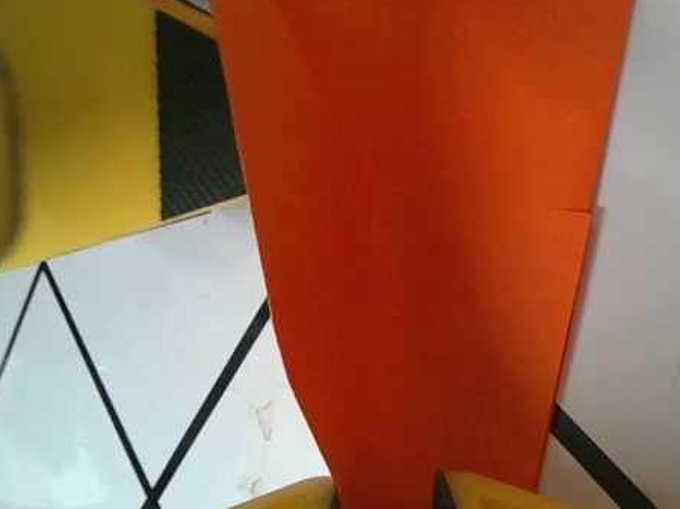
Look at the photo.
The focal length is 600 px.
How much farther off is pixel (245, 326) than the folded sheet at (425, 219)?
A. 7.1 centimetres B. 3.8 centimetres
Answer: B.
So which is further, pixel (485, 88) or pixel (9, 295)?
A. pixel (485, 88) B. pixel (9, 295)
Answer: B.
Compared with pixel (105, 360), is pixel (500, 449) closer to the camera?
A. No B. Yes
Answer: B.
Estimate how far from the lens pixel (642, 305) is.
A. 13.4 centimetres B. 7.9 centimetres
Answer: B.
the depth at pixel (315, 372)?
A. 18.4 centimetres B. 32.8 centimetres C. 10.3 centimetres D. 58.5 centimetres
Answer: C.
